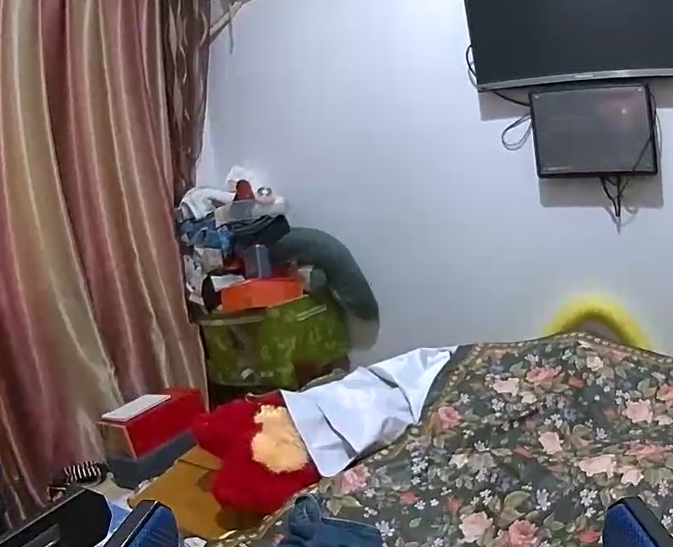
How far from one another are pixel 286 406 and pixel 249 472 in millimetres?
155

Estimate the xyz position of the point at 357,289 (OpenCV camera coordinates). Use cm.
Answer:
(8.2, 6.1, 198.4)

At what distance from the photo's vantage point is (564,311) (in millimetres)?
1616

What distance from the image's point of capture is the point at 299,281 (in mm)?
1926

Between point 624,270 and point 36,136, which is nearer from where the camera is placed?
point 624,270

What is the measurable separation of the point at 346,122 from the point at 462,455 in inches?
62.50

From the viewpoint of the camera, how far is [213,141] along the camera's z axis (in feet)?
8.03

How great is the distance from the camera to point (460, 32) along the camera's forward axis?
5.442 feet

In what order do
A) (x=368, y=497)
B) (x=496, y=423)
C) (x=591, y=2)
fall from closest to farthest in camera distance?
(x=368, y=497)
(x=496, y=423)
(x=591, y=2)

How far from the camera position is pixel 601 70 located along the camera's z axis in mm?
1350

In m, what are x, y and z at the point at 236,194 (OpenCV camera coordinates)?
(-0.408, -0.327, 2.023)

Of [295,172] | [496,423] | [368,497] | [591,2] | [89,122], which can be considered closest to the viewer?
[368,497]

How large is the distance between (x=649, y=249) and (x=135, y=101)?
2.08m

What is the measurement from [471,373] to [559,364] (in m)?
0.18

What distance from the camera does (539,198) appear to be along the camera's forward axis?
1619mm

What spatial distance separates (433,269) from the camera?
1898mm

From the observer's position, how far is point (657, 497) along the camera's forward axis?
0.45 m

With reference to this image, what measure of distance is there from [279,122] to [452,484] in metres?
1.88

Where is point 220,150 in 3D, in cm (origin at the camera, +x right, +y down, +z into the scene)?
(-57.7, -62.2, 242.6)

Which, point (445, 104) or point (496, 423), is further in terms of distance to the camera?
point (445, 104)

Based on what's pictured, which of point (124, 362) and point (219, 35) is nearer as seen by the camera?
point (124, 362)

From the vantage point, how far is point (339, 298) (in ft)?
6.60

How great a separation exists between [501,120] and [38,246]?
1709 millimetres
